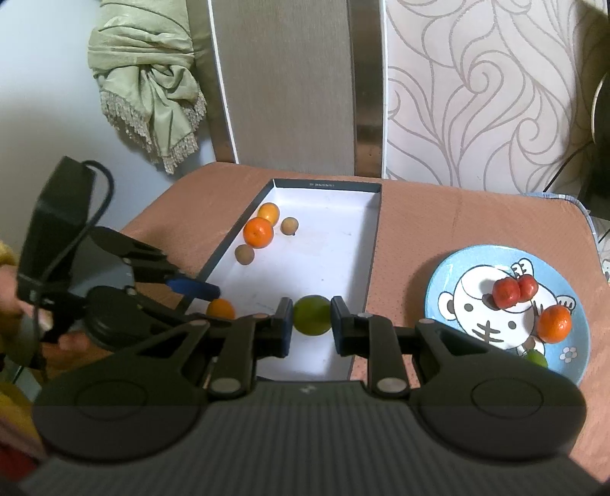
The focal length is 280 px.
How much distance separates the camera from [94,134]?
1.550 ft

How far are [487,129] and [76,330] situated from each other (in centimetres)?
68.8

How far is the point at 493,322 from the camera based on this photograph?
9.45 inches

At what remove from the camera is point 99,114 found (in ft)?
1.52

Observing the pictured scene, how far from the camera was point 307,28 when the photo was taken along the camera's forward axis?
1.350 feet

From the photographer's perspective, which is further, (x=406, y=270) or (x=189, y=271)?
(x=189, y=271)

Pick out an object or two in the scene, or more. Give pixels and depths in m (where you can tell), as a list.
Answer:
- small green fruit [537,359]
- tangerine [554,324]
- blue cartoon plate [507,305]: 0.238 m
- pink cloth [438,213]: 0.400 m
- white box [339,244]: 0.363 m

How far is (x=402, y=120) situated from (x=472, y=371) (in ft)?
1.82

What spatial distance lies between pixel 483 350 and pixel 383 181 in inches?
17.66

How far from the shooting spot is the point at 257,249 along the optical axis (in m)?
0.37

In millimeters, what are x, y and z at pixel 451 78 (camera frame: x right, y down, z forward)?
(270, -299, 429)

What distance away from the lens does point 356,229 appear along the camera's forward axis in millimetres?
382

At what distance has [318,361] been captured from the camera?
0.24m

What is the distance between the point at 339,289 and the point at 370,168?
0.32m

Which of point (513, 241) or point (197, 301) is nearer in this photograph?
point (197, 301)

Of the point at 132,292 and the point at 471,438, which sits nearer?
the point at 471,438

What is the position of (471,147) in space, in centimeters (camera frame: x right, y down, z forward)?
(33.7, -18.2, 49.9)

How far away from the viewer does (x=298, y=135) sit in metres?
0.56
